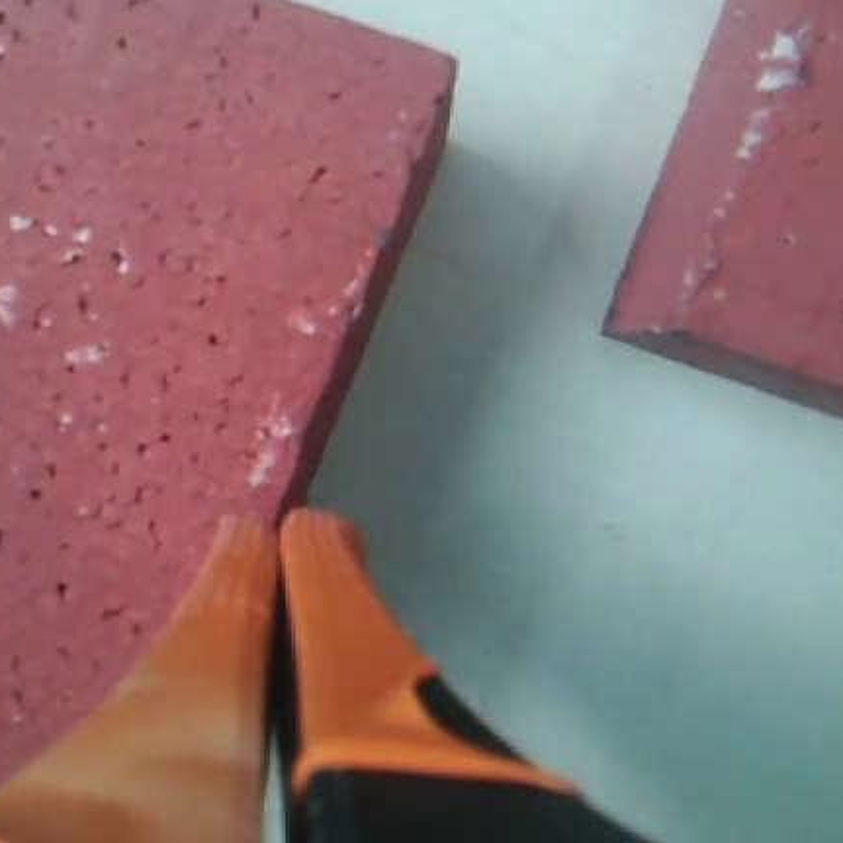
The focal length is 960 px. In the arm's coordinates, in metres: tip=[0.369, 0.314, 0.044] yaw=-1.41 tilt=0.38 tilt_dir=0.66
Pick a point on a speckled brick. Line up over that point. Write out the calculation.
Speckled brick: pixel (42, 206)
Spot straight below the gripper: (337, 497)
Gap right in the image ≈ -0.037 m
Gap up in the image ≈ 0.049 m
Image right, in the arm's axes = (cos(yaw), sin(yaw)) = (cos(-1.41), sin(-1.41)) = (0.160, -0.987)
Image up, in the arm's axes = (-sin(yaw), cos(yaw)) = (0.987, 0.160)
Move = gap right × image right + gap up × image up = -0.037 × (0.160, -0.987) + 0.049 × (0.987, 0.160) = (0.042, 0.044) m
Target = tip + move = (0.369, 0.314) + (0.042, 0.044) = (0.411, 0.358) m
Length of the move = √(0.042² + 0.044²) = 0.061 m
Lined up before the move (within 0.02 m)? 0.061 ≥ 0.02, so no
